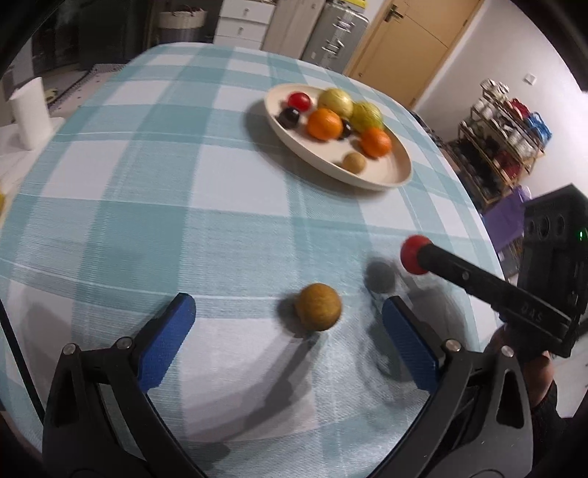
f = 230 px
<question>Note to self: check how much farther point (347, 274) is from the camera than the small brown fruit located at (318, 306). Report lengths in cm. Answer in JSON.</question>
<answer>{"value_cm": 6}</answer>
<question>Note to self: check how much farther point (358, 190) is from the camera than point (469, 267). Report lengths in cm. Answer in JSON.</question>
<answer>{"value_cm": 13}</answer>
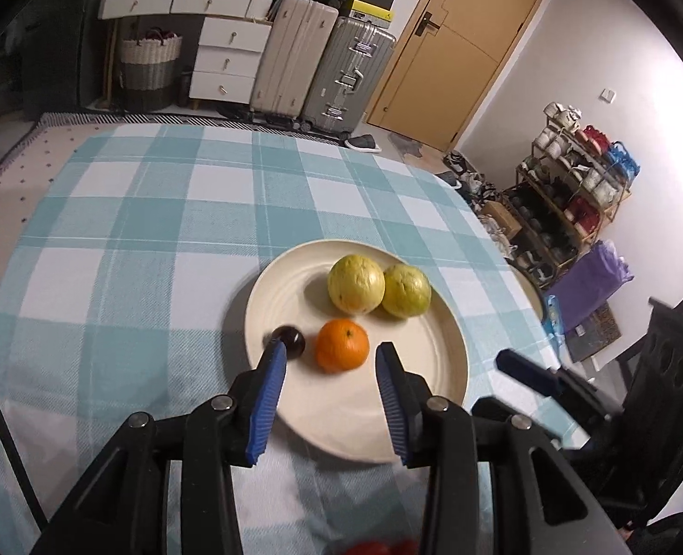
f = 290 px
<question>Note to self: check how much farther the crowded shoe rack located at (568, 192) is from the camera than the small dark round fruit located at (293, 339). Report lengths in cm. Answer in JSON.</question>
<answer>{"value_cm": 130}</answer>
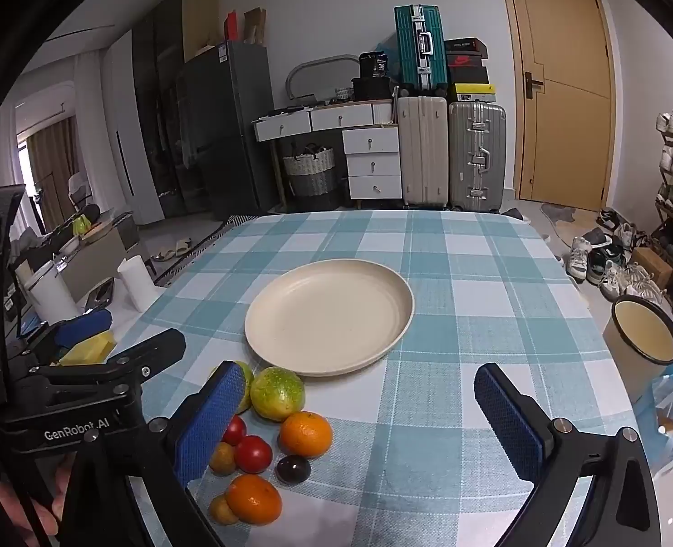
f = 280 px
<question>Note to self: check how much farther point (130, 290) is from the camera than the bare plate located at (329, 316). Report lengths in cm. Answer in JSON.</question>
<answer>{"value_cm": 22}</answer>
